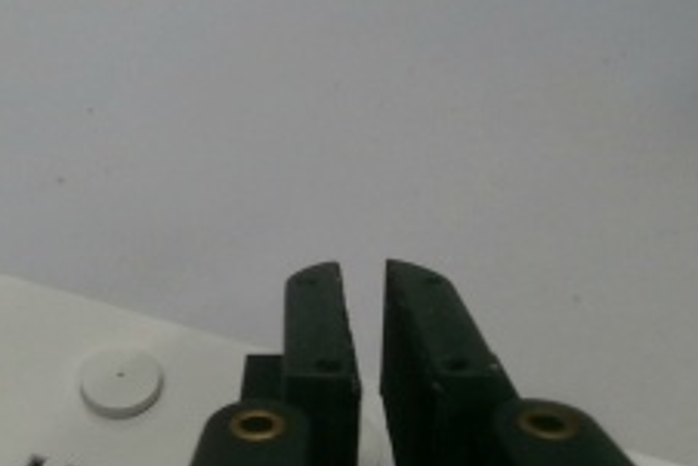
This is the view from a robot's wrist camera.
Can I get the width of the round button at 121,378? Measure in centimetres. 1.4 cm
